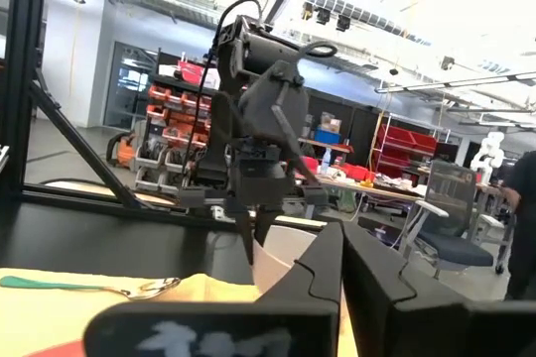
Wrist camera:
To be in line with the teal handle seen at 10,282, the fingertips should slide 0.35 m to the left.
From the viewpoint of this photo, the teal handle seen at 10,282 is 0.36 m away.
